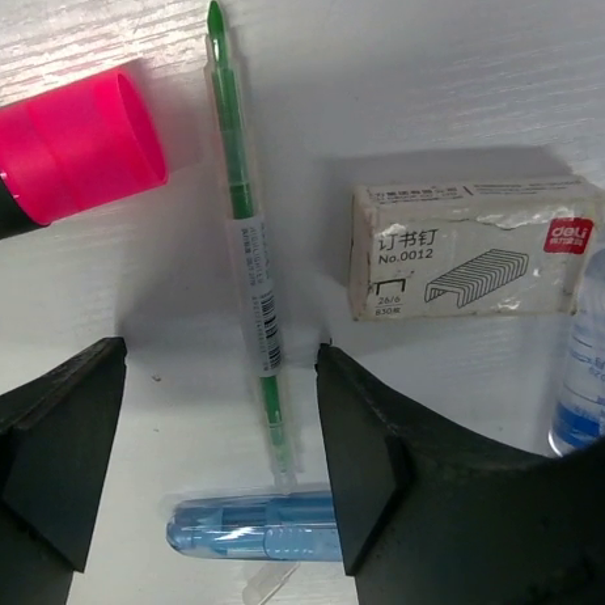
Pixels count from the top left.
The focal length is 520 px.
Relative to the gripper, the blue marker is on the right.
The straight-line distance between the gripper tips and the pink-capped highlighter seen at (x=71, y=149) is 0.070 m.
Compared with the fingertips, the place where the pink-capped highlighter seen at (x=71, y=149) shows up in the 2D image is higher.
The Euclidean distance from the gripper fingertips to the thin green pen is 0.047 m.
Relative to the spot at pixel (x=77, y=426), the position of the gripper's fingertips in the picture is higher.
